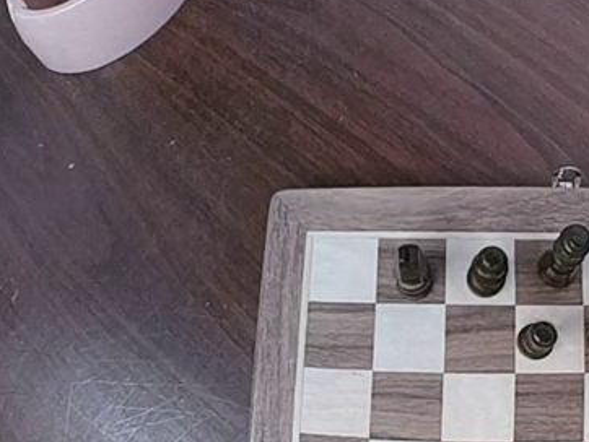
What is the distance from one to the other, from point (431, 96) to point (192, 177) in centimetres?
14.2

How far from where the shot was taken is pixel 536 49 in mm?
284

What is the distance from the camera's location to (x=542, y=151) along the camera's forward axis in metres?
0.264

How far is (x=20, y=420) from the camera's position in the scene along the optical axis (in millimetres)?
301

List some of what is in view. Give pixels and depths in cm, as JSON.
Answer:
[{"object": "brown table", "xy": [87, 363], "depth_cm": 29.9}, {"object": "board", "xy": [277, 363], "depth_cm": 24.2}]

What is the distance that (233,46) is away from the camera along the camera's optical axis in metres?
0.341

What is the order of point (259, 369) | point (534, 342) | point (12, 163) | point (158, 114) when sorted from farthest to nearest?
1. point (12, 163)
2. point (158, 114)
3. point (259, 369)
4. point (534, 342)

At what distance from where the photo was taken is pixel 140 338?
11.55 inches

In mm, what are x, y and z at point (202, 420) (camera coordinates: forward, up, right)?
(269, -101, -49)

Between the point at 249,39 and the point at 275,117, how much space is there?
2.52 inches

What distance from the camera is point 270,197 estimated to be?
29.8 cm

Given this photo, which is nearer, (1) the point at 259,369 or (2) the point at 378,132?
(1) the point at 259,369

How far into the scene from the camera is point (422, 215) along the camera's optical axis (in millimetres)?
246

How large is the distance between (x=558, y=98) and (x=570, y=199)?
7.3 centimetres

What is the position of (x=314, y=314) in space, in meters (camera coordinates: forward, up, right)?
(0.245, -0.042, 0.009)

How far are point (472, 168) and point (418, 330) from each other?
9.4 centimetres

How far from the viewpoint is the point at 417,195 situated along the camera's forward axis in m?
0.249

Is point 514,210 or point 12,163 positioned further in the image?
point 12,163
